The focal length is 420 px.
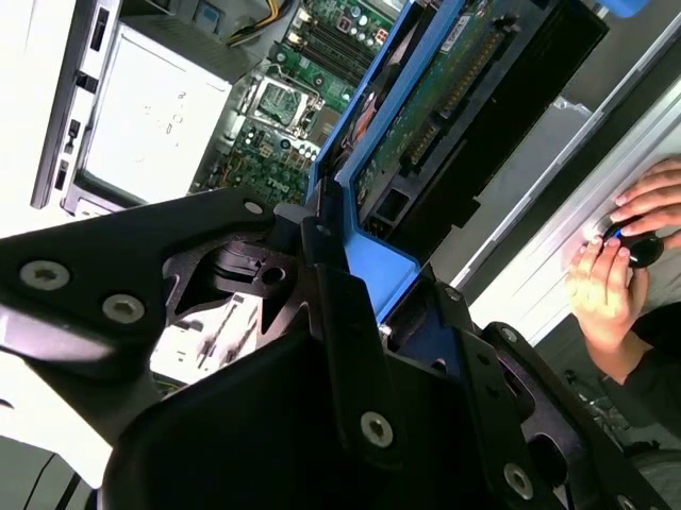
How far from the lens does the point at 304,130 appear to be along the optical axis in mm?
448

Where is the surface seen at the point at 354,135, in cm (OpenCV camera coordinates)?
(0.7, -5.5, 19.7)

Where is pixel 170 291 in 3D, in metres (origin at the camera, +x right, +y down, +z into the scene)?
(-0.036, 0.008, 0.090)

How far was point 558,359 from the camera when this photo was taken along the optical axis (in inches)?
68.84

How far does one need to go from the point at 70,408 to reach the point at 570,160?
0.339 meters

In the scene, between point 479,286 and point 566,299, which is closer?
point 479,286

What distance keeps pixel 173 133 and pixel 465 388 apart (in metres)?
0.291

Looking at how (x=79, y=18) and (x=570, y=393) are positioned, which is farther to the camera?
(x=79, y=18)

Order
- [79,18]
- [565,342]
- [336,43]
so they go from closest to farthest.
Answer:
[79,18]
[336,43]
[565,342]

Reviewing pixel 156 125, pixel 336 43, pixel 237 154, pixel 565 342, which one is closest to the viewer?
pixel 156 125

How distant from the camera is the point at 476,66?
0.116 meters

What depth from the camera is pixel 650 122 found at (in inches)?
18.50

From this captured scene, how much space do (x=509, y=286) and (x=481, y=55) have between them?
0.515 meters

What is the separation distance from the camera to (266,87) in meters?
0.415

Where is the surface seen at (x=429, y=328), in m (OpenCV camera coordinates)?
(0.025, 0.021, 0.117)

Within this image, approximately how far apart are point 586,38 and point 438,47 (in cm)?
4.5

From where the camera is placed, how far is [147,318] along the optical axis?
0.222 feet

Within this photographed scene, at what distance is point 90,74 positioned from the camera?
0.279 metres

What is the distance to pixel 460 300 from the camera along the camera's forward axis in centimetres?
12.9

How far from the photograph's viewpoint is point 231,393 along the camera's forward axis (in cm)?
6.8

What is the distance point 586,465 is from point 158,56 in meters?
0.317

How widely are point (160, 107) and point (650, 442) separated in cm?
204.9
